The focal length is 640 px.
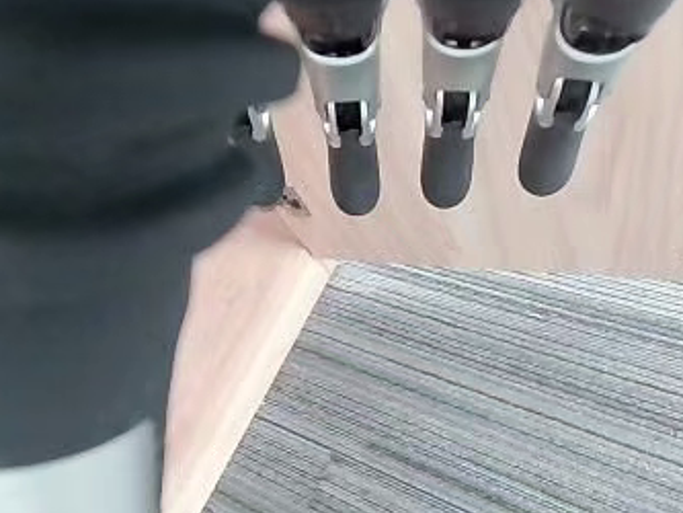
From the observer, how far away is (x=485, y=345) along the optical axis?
0.65 m

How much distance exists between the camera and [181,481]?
62.5 cm

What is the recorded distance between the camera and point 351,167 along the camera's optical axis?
188 mm

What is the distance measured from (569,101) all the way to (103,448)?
0.14 metres

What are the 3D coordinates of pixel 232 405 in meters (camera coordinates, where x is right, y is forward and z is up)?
(-0.116, 0.672, -0.158)

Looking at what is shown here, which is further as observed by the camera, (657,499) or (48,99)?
(657,499)

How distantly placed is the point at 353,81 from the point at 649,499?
0.52 m

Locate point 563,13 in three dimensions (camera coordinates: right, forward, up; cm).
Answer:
(4.1, 13.5, 4.4)

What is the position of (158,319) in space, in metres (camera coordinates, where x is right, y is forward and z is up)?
(-0.017, 0.061, -0.006)

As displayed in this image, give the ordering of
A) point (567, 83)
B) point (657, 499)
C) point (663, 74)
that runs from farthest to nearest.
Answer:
point (657, 499)
point (663, 74)
point (567, 83)

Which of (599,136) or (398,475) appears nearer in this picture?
(599,136)

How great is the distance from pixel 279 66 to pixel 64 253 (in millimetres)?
27

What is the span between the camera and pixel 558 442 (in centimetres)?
57.8

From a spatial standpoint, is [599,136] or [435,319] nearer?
[599,136]

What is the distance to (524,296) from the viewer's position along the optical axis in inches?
26.29

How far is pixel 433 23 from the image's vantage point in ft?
0.48

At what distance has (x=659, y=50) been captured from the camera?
15.17 inches

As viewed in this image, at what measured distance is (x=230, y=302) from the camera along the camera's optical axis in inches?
27.41

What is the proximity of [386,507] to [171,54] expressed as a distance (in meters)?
0.59

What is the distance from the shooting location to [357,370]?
0.68 metres

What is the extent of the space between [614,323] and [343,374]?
10.52 inches

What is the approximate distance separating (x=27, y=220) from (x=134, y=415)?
0.91 inches

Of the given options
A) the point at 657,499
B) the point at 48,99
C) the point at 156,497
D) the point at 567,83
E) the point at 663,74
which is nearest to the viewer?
the point at 48,99
